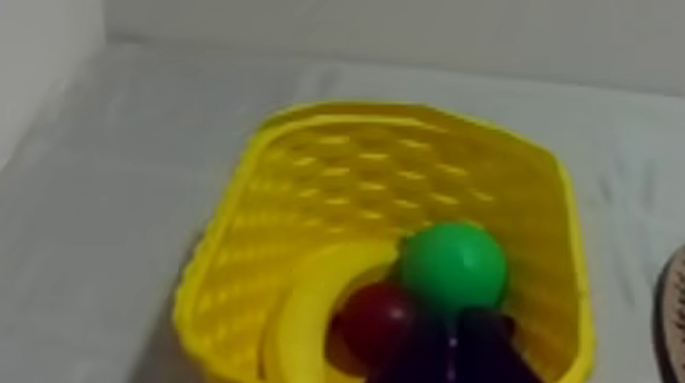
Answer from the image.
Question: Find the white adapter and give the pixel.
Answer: No white adapter visible

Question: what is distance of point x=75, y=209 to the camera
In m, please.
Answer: 0.538

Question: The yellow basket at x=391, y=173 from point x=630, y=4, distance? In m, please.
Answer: 0.378

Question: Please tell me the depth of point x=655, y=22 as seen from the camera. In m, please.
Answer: 0.665

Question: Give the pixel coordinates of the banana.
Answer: x=297, y=335

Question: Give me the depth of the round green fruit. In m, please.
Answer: 0.409

